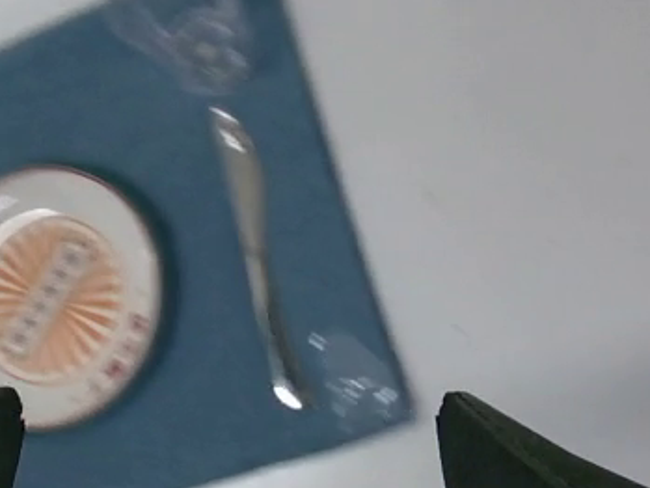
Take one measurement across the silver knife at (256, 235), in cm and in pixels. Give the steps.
Physical span: about 21.3 cm
Edges: (229, 114), (295, 408)
Span in the image = sqrt((295 - 229)^2 + (408 - 114)^2) = 301 px
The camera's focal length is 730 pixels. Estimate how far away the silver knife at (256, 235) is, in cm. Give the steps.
Depth = focal length * physical span / span in the image = 730 * 21.3 / 301 = 51.7 cm
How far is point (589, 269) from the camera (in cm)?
45.7
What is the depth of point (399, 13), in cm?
50.6
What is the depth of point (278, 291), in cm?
49.6
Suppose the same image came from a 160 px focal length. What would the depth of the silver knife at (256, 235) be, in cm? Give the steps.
Depth = focal length * physical span / span in the image = 160 * 21.3 / 301 = 11.3 cm
